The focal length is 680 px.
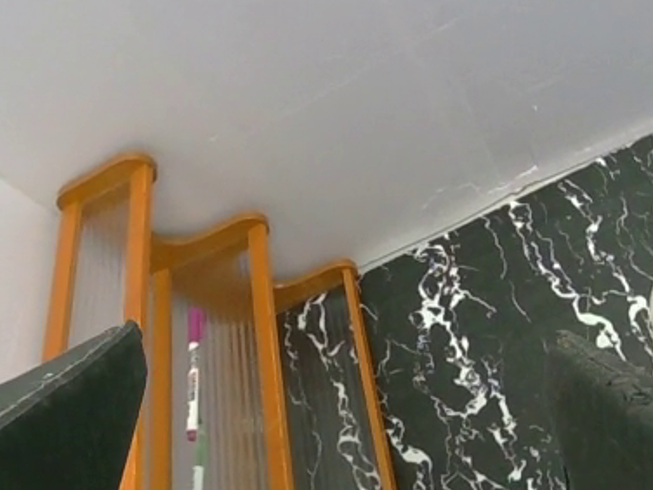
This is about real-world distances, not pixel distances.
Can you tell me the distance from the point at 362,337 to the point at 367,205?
148 millimetres

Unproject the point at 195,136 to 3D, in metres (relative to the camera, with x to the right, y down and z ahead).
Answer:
(-0.125, -0.103, 0.655)

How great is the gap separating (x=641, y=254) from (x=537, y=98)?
0.626 ft

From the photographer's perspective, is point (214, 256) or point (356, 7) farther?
point (214, 256)

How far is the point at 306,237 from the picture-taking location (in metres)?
0.788

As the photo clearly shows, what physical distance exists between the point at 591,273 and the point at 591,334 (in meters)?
0.067

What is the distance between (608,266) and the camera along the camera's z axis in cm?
68.0

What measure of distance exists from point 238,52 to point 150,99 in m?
0.091

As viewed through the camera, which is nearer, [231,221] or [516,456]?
[516,456]

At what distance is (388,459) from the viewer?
669 millimetres

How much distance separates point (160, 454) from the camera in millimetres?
627

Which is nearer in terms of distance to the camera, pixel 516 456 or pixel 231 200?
pixel 516 456

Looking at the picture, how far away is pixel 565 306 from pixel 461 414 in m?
0.151

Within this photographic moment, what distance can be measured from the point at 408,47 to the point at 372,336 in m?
0.317

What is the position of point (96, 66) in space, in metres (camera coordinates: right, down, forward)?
(-0.193, -0.150, 0.579)

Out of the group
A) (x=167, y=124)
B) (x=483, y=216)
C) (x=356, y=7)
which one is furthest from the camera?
(x=483, y=216)

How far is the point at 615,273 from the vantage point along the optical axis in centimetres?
67.2

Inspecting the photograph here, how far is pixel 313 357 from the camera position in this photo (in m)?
0.788

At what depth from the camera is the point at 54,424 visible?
0.107 meters

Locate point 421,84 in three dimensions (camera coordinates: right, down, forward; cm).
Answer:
(9.2, -15.6, 66.3)

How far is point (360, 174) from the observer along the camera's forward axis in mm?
734

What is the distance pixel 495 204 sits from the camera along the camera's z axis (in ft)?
2.555

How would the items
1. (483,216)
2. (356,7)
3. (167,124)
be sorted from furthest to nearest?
(483,216)
(167,124)
(356,7)
